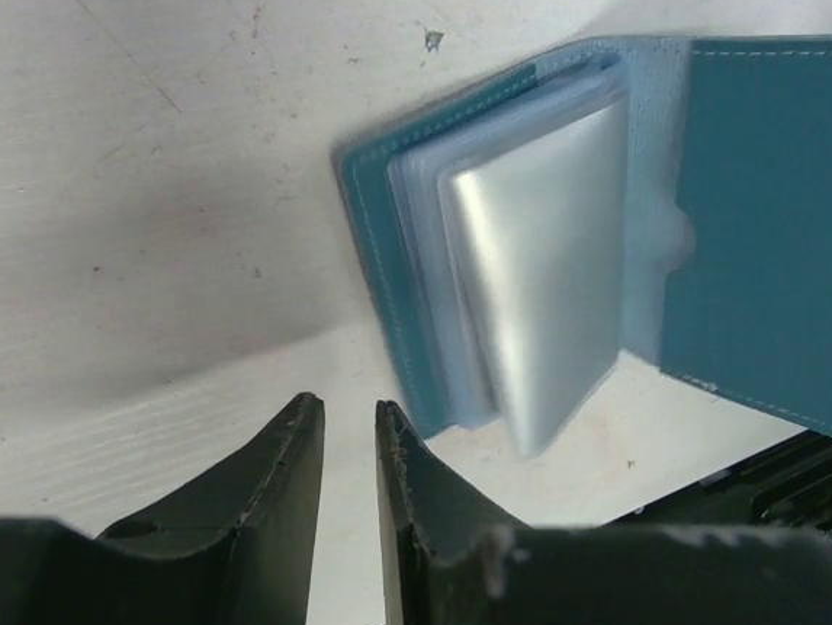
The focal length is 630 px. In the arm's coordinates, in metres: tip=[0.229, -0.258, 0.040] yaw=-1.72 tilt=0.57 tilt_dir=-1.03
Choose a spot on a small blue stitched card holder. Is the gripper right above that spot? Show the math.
Small blue stitched card holder: at (805, 170)
Going straight down, the gripper lands at: (300, 347)
Gap right in the image ≈ 0.114 m
Gap up in the image ≈ 0.049 m
Image right, in the arm's axes = (cos(yaw), sin(yaw)) = (cos(-1.72), sin(-1.72)) = (-0.149, -0.989)
Image up, in the arm's axes = (-sin(yaw), cos(yaw)) = (0.989, -0.149)
Move = gap right × image right + gap up × image up = 0.114 × (-0.149, -0.989) + 0.049 × (0.989, -0.149) = (0.031, -0.120) m
Goal = tip + move = (0.229, -0.258) + (0.031, -0.120) = (0.260, -0.378) m
Length of the move = √(0.031² + (-0.120)²) = 0.124 m
Lined up (within 0.02 m)? 0.124 ≥ 0.02, so no
